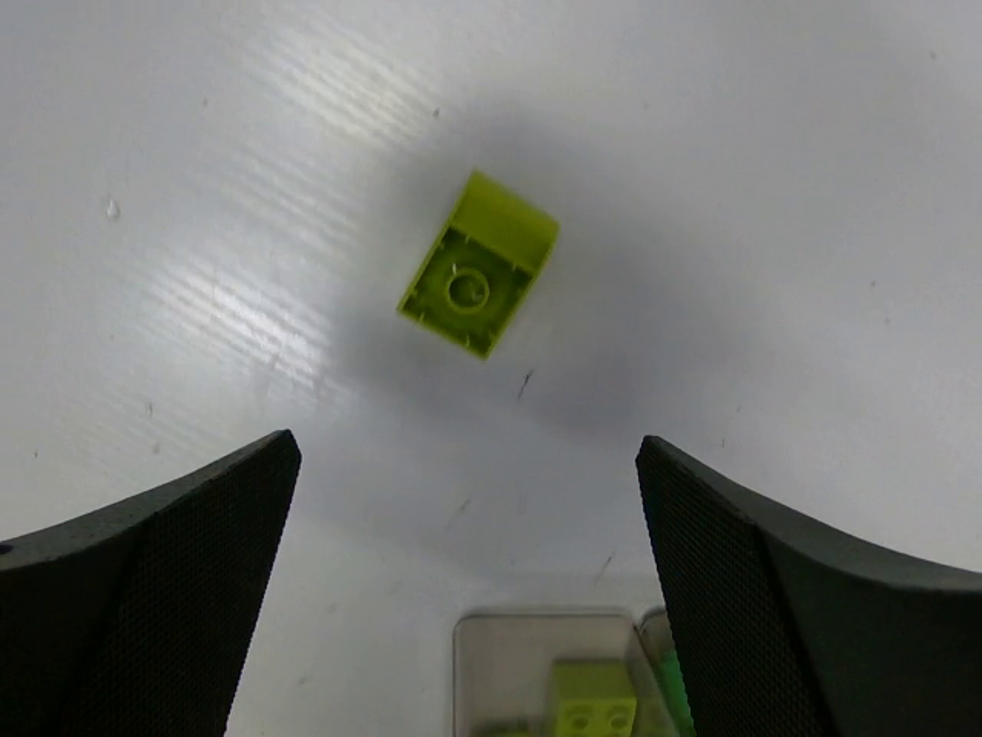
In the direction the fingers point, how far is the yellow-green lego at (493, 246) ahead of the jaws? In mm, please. 58 mm
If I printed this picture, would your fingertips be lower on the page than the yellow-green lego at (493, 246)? yes
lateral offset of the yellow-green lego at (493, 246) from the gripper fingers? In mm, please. 6 mm right
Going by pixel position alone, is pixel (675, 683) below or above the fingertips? below
